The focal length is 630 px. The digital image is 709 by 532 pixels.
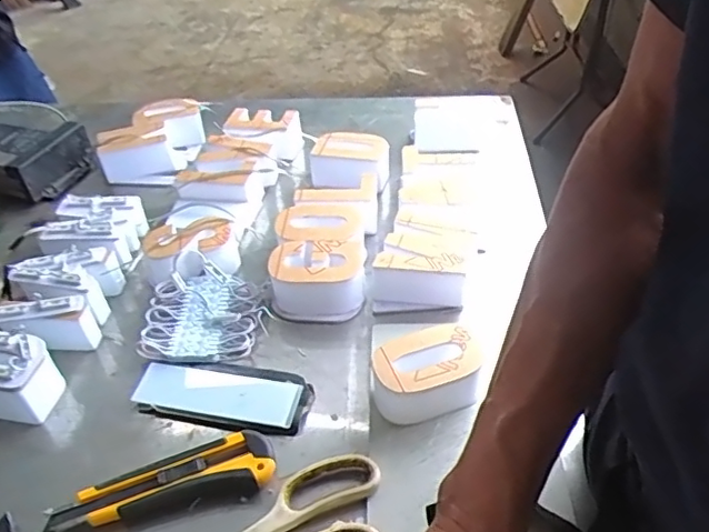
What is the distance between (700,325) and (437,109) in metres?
0.572

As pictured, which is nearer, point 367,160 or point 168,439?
point 168,439

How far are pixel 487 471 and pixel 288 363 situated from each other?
24.1 centimetres

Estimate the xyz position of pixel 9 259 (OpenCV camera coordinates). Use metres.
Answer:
(-0.345, -0.007, 0.624)

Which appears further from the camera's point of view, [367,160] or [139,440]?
[367,160]

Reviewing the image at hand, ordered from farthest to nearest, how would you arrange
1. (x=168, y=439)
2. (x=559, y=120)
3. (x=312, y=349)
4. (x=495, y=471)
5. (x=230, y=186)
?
(x=559, y=120) → (x=230, y=186) → (x=312, y=349) → (x=168, y=439) → (x=495, y=471)

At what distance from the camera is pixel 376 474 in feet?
1.446

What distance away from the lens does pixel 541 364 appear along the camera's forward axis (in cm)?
34.0

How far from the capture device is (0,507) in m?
0.447

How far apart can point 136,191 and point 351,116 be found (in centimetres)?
30.6

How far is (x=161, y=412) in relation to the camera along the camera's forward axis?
1.647 feet

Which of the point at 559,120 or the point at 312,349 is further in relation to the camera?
the point at 559,120

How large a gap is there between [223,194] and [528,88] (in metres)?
2.048

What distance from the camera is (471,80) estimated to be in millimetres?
2678

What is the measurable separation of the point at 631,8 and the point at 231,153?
6.779 feet

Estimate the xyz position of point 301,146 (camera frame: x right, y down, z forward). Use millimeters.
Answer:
(-66, -150, 784)

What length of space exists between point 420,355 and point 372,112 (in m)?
0.481

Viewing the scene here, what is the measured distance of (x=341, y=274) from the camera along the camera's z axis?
0.562m

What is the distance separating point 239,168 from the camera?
0.686 meters

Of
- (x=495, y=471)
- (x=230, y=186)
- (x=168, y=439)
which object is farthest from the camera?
(x=230, y=186)

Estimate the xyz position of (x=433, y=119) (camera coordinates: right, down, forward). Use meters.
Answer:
(0.098, -0.181, 0.779)

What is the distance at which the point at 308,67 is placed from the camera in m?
2.773

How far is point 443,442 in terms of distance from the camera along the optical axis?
471 mm
